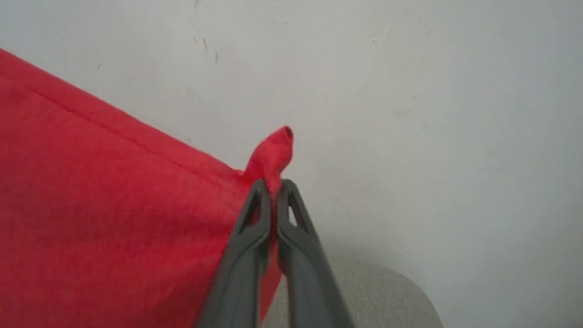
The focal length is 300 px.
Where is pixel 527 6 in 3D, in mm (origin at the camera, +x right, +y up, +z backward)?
(247, 164, -306)

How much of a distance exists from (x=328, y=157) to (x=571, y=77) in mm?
303

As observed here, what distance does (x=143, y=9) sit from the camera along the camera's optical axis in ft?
1.18

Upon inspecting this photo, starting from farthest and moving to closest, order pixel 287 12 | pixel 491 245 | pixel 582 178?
pixel 491 245
pixel 582 178
pixel 287 12

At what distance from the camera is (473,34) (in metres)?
0.33

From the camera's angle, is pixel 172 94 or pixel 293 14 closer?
pixel 293 14

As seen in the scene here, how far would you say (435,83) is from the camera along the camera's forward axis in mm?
367

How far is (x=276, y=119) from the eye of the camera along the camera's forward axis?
1.407ft

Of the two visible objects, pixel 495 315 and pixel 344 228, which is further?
pixel 495 315

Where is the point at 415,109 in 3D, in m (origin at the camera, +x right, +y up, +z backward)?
(0.160, 0.071, -0.391)

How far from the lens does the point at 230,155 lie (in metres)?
0.48

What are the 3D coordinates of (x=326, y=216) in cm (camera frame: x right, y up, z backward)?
(6.1, -9.1, -53.2)

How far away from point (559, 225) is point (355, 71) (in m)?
0.41

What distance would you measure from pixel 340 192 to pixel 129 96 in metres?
0.37

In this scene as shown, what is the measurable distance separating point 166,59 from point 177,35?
0.129ft

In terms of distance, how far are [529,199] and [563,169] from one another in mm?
60

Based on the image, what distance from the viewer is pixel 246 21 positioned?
1.159 ft

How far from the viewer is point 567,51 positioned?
32.6cm

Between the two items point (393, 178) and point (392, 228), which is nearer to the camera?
point (393, 178)

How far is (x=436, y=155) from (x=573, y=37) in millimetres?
194

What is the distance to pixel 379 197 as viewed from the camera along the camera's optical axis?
488mm

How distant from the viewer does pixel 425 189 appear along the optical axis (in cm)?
46.5

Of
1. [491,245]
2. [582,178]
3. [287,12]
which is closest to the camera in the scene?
[287,12]
